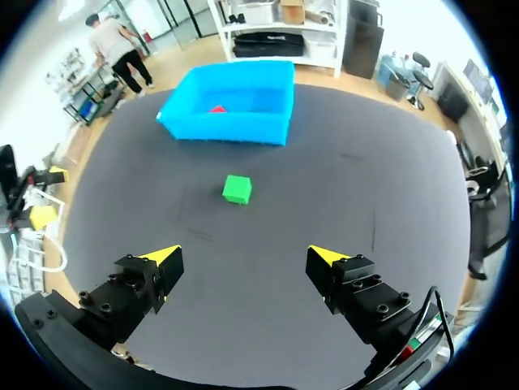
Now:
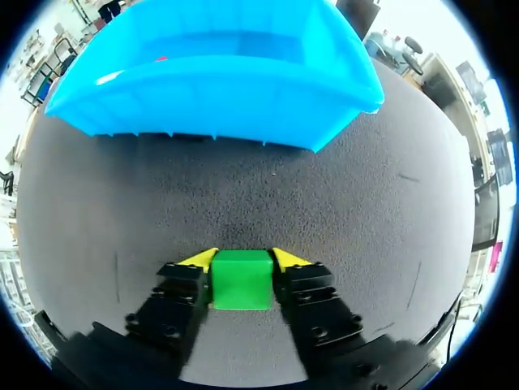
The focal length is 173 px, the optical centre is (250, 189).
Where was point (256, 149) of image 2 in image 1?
[259, 146]
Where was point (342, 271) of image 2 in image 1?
[300, 199]
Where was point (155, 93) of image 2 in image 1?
[221, 121]
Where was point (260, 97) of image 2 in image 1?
[254, 123]
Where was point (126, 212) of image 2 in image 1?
[198, 171]
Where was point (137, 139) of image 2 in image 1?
[204, 142]
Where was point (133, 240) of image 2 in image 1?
[199, 183]
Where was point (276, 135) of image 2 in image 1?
[266, 138]
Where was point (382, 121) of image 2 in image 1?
[331, 128]
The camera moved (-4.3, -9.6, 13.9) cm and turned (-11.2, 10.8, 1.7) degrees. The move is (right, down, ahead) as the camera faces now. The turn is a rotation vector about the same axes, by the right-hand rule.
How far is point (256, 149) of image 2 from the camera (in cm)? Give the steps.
Same point in image 1: (259, 146)
Lens distortion: small
Corrected for the turn = (259, 146) rotated by (11.2, -10.8, -1.7) degrees = (224, 107)
Parallax in y = 107 − 149 = -42 px
Pixels from centre = 107 − 189 = -82 px
Depth = (focal length × move down − pixels from centre × move ahead) ÷ parallax = (173 × (-9.6) − (-82) × 13.9) ÷ (-42) = (-1660.8 − (-1139.8)) ÷ (-42) = -521 ÷ (-42) = 12.4 cm
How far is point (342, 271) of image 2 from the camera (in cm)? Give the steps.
Same point in image 1: (300, 199)
Lens distortion: too large to triangulate
Estimated depth ≈ 10.3 cm
